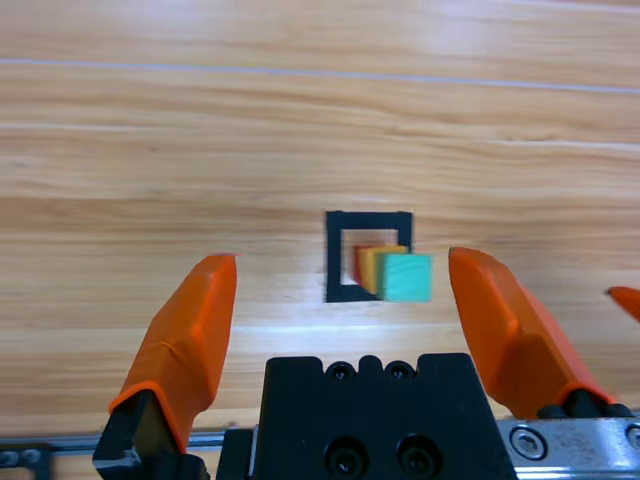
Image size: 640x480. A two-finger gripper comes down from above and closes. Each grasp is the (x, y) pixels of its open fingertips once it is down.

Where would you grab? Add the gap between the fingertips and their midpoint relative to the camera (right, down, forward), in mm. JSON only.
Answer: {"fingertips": [[393, 306], [396, 241]], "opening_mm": 66, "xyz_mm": [77, 32, 400]}

